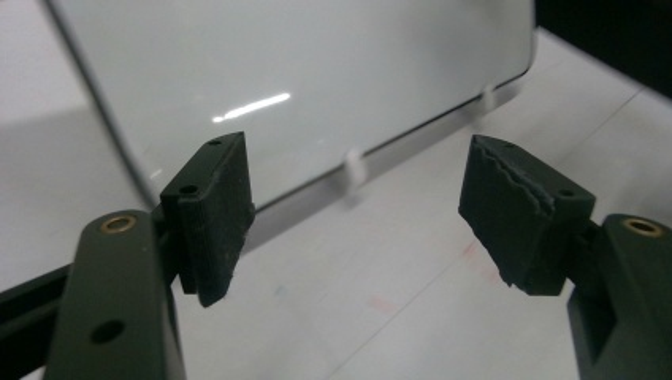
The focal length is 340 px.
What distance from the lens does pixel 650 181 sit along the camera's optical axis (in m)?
0.333

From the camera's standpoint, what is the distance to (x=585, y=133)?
0.361 metres

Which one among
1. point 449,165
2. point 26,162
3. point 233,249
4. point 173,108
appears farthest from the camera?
point 449,165

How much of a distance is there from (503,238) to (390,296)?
0.120m

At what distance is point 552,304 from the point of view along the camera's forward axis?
220 millimetres

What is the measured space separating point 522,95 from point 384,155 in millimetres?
217

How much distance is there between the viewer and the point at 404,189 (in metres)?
0.252

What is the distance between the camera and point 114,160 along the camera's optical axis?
0.211 metres

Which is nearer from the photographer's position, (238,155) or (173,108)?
(238,155)

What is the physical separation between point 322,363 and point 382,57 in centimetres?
18.5

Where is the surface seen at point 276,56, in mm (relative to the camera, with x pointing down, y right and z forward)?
(-69, -30, 177)

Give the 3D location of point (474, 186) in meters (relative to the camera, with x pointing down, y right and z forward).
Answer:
(-0.001, 0.041, 0.101)

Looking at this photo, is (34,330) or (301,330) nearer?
(34,330)

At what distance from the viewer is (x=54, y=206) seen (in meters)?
0.185

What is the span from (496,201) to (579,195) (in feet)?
0.065

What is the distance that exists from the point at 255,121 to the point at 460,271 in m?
0.155

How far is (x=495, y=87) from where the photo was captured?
320 mm

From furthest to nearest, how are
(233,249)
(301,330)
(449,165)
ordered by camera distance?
1. (449,165)
2. (301,330)
3. (233,249)

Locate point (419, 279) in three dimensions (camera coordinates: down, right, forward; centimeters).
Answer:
(5.5, 5.2, 20.9)

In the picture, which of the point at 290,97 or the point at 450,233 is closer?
the point at 290,97

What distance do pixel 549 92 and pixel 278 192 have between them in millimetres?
371

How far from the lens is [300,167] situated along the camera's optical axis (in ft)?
0.638

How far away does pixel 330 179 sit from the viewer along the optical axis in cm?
24.0
